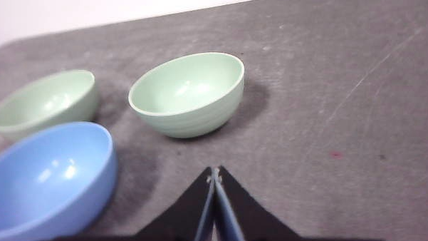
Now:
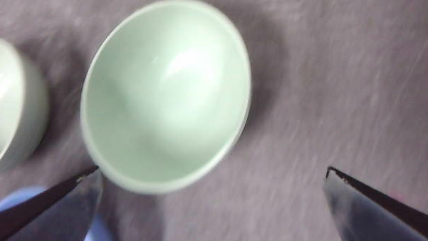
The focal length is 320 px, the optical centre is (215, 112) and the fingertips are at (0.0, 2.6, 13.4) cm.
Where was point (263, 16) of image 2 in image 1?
[255, 83]
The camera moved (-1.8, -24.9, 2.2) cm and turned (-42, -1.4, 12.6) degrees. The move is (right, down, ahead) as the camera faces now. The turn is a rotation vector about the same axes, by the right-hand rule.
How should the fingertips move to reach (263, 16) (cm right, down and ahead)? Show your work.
In image 1: (255, 83)
Lens distortion: small
Corrected for the turn = (255, 83) rotated by (42, 1.4, -12.6) degrees = (238, -248)
Disparity in y = -248 - 16 = -264 px
Pixels from centre = -248 - 112 = -360 px
Depth = (focal length × move down - pixels from centre × move ahead) / disparity = (320 × (-24.9) - (-360) × 2.2) / (-264) = (-7968 - (-792)) / (-264) = -7176 / (-264) = 27.2 cm
Right of the camera = (x - centre x) × depth / focal length = (263 - 215) × 27.2 / 320 = 4.1 cm
Down from the camera = (y - centre y) × depth / focal length = (16 - 112) × 27.2 / 320 = -8.2 cm
Offset = (right, down, depth) - fingertips = (4.1, -8.2, 27.2) - (0.0, 2.6, 13.4) = (4.1, -10.8, 13.8) cm
Between the fingers? no
